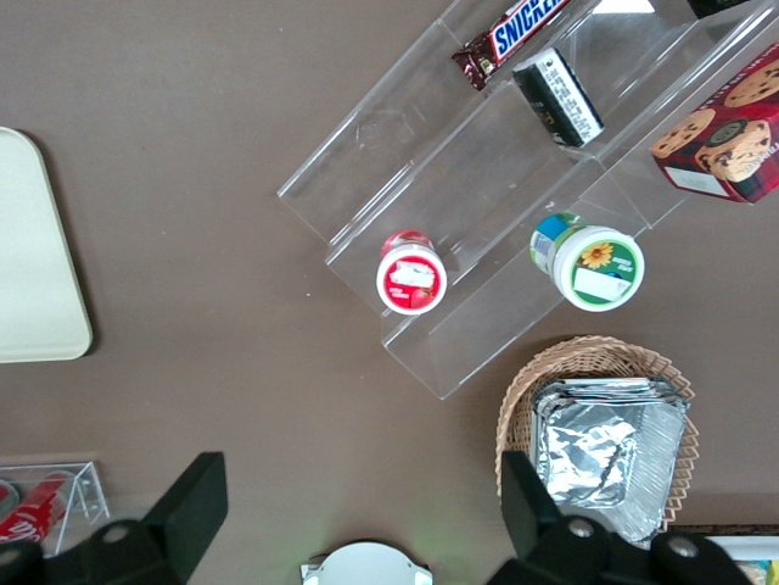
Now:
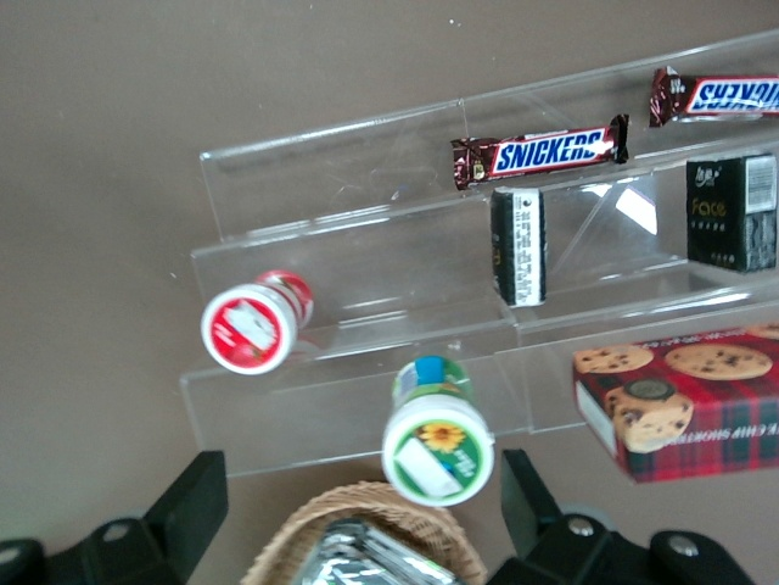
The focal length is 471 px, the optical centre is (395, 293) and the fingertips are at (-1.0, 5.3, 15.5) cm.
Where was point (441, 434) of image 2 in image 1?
[596, 254]
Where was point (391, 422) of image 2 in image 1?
[556, 269]
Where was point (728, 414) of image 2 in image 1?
out of view
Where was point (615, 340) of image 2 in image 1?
[675, 120]
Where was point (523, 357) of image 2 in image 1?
[611, 178]
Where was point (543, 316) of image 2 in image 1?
[608, 139]
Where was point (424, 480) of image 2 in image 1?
[602, 292]
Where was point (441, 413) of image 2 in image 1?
[587, 241]
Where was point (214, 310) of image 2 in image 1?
[382, 280]
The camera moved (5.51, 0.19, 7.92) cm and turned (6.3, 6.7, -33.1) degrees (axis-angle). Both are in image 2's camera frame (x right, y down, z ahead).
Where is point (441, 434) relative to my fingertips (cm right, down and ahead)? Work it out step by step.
Same point in image 1: (596, 254)
Lens distortion: small
Corrected for the turn = (596, 254) rotated by (-6.3, -6.7, 33.1) degrees = (513, 401)
Disparity in x = 513 − 441 = 72 px
Pixels from centre = 513 − 395 = 118 px
Depth = (focal length × move right − pixels from centre × move ahead) ÷ disparity = (471 × 5.51 − 118 × 7.92) ÷ 72 = (2595.21 − 934.56) ÷ 72 = 1660.65 ÷ 72 = 23.1 cm
Right of the camera = (x − centre x) × depth ÷ focal length = (441 − 395) × 23.1 ÷ 471 = 2.3 cm
Down from the camera = (y − centre y) × depth ÷ focal length = (434 − 293) × 23.1 ÷ 471 = 6.9 cm
From the fingertips = (right, down, depth) − fingertips = (2.3, 6.9, 23.1) − (-1.0, 5.3, 15.5) = (3.3, 1.6, 7.6) cm
Would the fingertips close on that exact spot? no
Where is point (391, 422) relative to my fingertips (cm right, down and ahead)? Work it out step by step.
Same point in image 1: (556, 269)
Lens distortion: small
Corrected for the turn = (556, 269) rotated by (-6.3, -6.7, 33.1) degrees = (474, 393)
Disparity in x = 474 − 391 = 83 px
Pixels from centre = 474 − 395 = 79 px
Depth = (focal length × move right − pixels from centre × move ahead) ÷ disparity = (471 × 5.51 − 79 × 7.92) ÷ 83 = (2595.21 − 625.68) ÷ 83 = 1969.53 ÷ 83 = 23.7 cm
Right of the camera = (x − centre x) × depth ÷ focal length = (391 − 395) × 23.7 ÷ 471 = -0.2 cm
Down from the camera = (y − centre y) × depth ÷ focal length = (422 − 293) × 23.7 ÷ 471 = 6.5 cm
From the fingertips = (right, down, depth) − fingertips = (-0.2, 6.5, 23.7) − (-1.0, 5.3, 15.5) = (0.8, 1.2, 8.2) cm
Would the fingertips close on that exact spot? no
